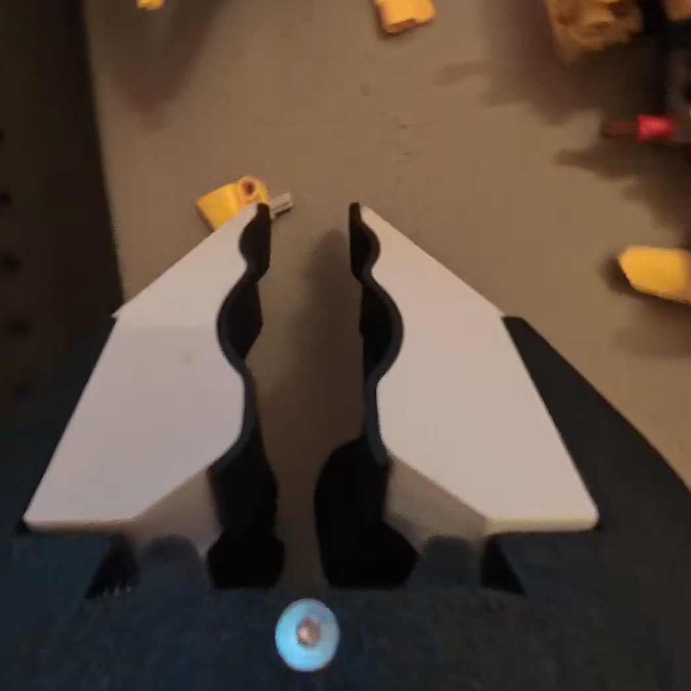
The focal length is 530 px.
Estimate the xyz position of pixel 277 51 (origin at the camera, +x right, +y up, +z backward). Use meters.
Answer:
(-0.023, 0.098, -0.162)

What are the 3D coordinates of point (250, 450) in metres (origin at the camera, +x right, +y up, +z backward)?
(-0.013, -0.013, -0.075)

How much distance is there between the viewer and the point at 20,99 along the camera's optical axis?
162mm

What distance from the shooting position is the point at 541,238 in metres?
0.16

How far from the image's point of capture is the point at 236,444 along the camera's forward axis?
7.4cm

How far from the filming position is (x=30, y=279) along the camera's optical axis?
17.1 cm

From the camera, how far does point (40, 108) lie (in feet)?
0.54

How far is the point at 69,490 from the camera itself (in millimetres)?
68

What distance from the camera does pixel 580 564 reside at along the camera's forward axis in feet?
0.21

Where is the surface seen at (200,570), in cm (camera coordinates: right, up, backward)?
(-1.6, -2.3, -6.2)

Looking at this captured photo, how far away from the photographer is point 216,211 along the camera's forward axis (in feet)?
0.55

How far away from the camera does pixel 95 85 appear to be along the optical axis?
0.576 ft
